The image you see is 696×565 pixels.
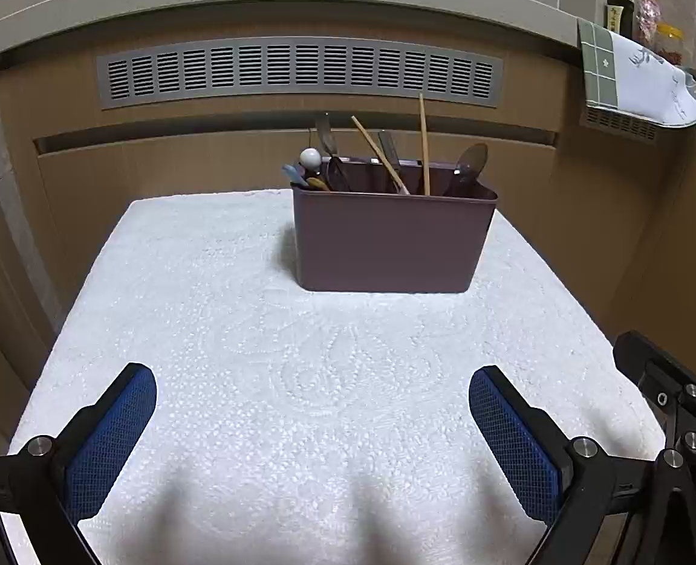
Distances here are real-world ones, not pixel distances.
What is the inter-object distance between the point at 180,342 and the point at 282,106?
0.340 m

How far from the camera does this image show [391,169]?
343 millimetres

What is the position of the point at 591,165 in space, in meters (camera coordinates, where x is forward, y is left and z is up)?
(0.598, -0.490, 0.217)

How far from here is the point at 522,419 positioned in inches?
3.27

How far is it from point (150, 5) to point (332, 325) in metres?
0.438

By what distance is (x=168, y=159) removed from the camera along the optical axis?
471 mm

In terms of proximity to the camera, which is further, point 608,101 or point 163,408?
point 608,101

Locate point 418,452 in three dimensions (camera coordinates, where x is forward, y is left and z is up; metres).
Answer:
(0.234, -0.050, -0.117)

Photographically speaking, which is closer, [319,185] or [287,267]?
[319,185]

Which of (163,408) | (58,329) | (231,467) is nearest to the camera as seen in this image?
(231,467)

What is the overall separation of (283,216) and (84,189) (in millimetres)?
334

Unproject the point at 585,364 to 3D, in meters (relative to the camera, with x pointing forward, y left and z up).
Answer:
(0.299, -0.229, -0.081)

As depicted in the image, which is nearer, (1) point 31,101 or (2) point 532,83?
(1) point 31,101

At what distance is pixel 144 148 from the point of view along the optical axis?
45.3 cm

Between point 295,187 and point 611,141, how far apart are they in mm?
669

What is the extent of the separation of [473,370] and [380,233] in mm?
143

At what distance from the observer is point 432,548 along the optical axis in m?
0.178

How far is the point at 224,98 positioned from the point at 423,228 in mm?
325

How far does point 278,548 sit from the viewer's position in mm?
173

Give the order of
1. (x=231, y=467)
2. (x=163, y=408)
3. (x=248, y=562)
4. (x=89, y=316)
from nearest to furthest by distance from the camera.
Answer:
(x=248, y=562) < (x=231, y=467) < (x=163, y=408) < (x=89, y=316)

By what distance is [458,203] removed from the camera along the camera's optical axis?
309 millimetres

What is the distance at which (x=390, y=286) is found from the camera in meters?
0.362

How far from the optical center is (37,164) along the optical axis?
0.415 meters
